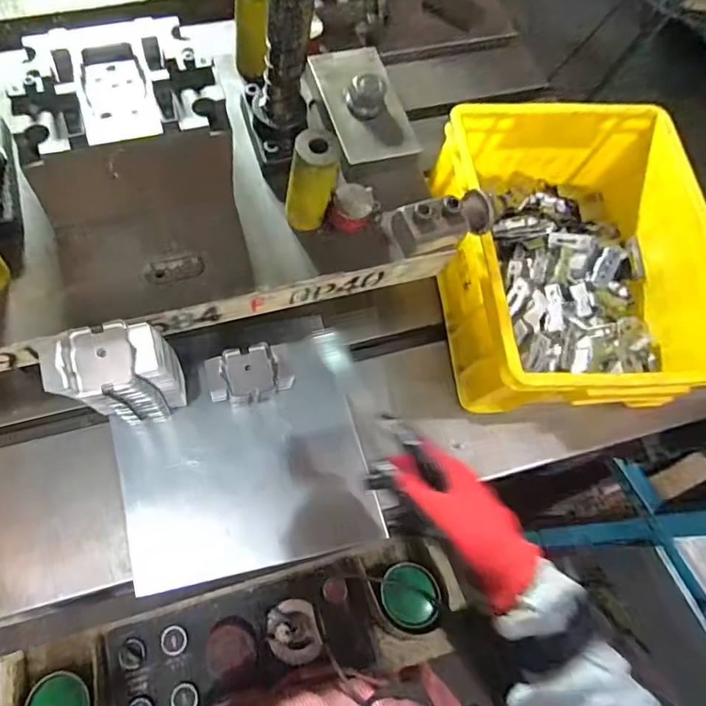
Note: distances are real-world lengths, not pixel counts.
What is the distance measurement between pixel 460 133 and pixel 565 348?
0.264 meters

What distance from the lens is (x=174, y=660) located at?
1.858ft

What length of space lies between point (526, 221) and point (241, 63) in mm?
393

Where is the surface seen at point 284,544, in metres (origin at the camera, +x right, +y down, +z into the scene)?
(-0.078, 0.202, 0.529)

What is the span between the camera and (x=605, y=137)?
2.319 ft

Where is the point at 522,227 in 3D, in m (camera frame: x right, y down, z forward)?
(0.198, -0.155, 0.684)

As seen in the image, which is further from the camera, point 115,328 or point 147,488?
point 147,488

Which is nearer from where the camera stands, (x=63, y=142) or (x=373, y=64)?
(x=63, y=142)

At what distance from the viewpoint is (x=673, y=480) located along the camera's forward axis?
5.325 feet

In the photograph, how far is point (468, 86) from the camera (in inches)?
34.23

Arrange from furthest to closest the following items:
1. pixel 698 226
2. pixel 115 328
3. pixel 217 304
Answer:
pixel 698 226, pixel 217 304, pixel 115 328

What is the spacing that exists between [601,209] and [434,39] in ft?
1.442

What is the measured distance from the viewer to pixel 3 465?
0.495 meters

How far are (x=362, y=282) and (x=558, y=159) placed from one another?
36.4cm

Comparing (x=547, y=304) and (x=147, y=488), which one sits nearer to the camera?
(x=147, y=488)

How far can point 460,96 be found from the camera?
2.886 feet

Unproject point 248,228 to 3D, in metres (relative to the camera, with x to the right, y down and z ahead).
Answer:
(-0.110, -0.125, 0.501)

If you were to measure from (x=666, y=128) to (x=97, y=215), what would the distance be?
25.88 inches

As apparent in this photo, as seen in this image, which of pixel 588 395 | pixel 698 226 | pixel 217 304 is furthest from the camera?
pixel 698 226

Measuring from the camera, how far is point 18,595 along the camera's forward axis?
451 mm

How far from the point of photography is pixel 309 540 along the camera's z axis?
0.535 metres

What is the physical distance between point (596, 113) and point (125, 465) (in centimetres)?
67.8

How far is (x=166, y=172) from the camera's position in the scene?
473 mm
